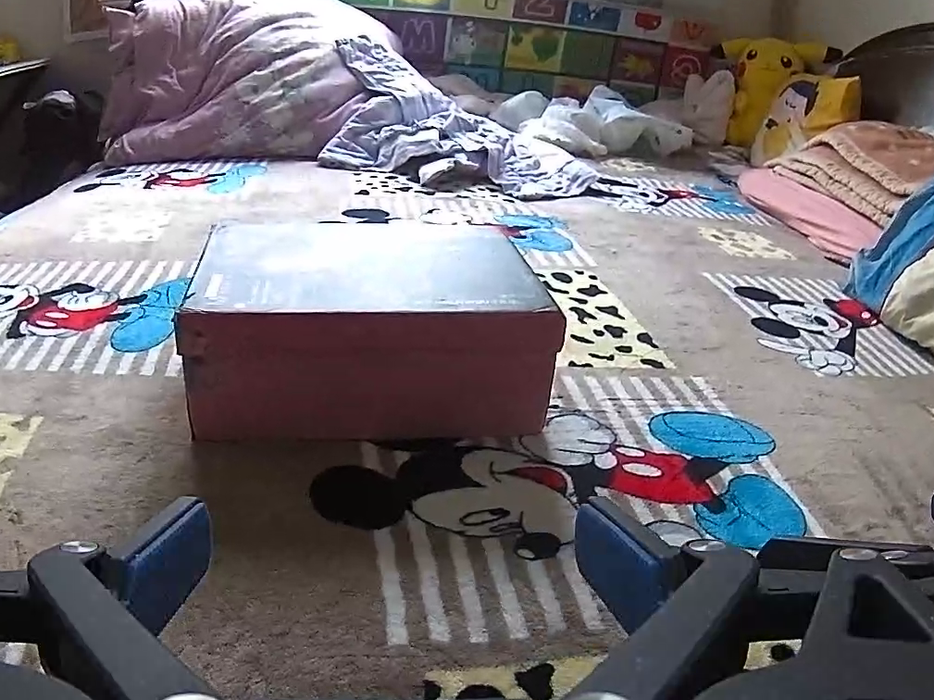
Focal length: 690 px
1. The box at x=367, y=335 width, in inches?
11.2
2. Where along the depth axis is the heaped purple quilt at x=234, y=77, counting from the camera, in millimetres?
1391
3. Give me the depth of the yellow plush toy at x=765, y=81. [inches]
68.1
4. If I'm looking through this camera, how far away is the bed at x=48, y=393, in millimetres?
553
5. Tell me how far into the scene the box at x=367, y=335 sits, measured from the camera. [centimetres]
49.1
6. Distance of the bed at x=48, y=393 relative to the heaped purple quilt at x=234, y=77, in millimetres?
1039
